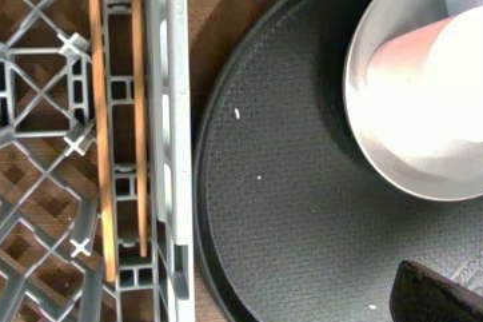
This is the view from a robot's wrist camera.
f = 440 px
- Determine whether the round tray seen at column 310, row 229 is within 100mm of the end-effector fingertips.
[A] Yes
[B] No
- [B]
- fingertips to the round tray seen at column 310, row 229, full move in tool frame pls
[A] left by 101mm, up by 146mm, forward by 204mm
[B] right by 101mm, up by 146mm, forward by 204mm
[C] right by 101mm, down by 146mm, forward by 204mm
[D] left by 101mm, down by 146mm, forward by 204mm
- [C]
